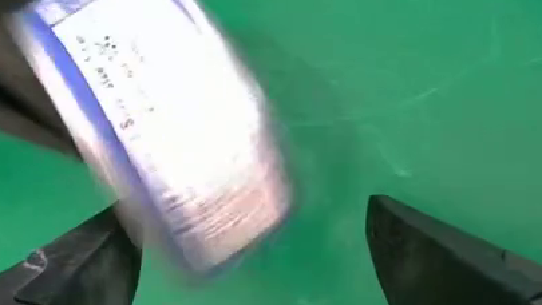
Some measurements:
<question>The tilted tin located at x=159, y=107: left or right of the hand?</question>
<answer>Left, that's it.</answer>
